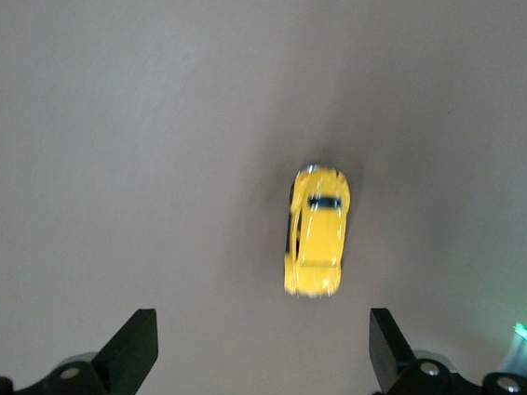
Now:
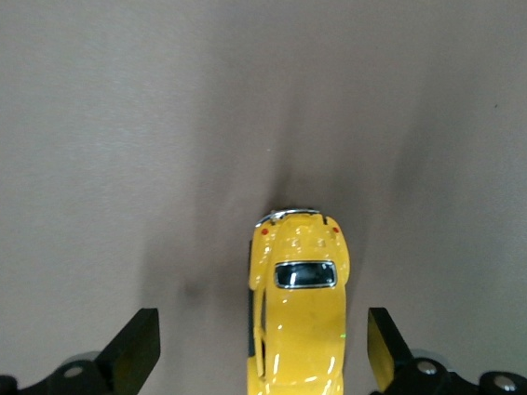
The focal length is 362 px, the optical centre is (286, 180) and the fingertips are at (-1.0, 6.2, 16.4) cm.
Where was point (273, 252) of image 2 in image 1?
[306, 190]
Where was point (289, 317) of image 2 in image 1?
[313, 228]
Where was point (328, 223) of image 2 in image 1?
[339, 175]
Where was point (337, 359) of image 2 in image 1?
[337, 258]
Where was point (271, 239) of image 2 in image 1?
[305, 182]
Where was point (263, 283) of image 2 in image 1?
[299, 206]
